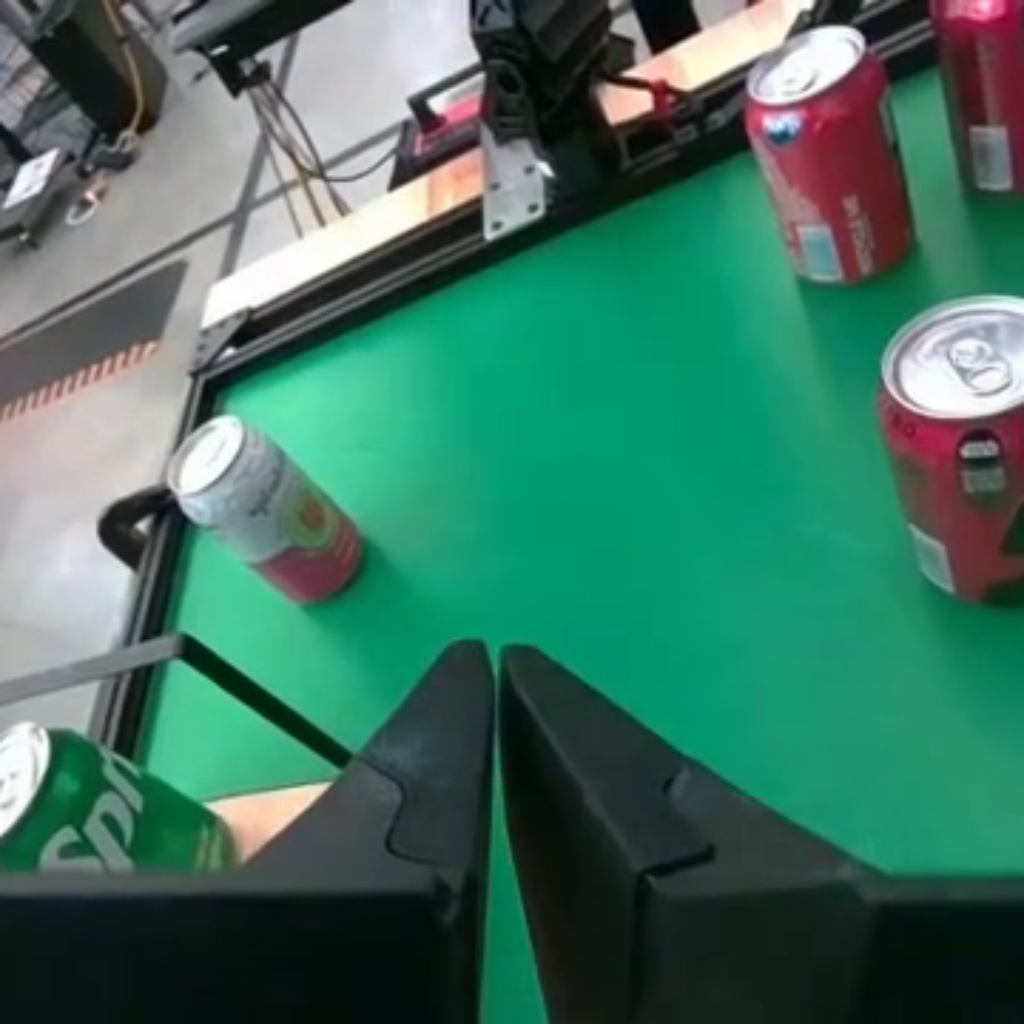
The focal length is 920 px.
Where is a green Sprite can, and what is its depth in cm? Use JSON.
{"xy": [55, 809], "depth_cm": 36.8}
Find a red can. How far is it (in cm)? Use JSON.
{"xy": [814, 112], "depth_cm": 43.5}
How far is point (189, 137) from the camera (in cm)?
388.2
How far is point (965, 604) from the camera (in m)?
0.383
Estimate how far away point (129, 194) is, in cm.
383.0
